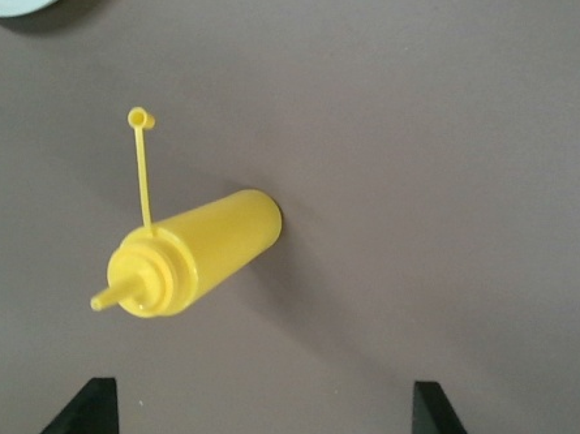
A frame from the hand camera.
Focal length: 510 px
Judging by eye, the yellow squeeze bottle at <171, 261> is 24.3 centimeters from the camera.
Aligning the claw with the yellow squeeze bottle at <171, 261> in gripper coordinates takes 5.2 centimeters left and 2.5 centimeters up.
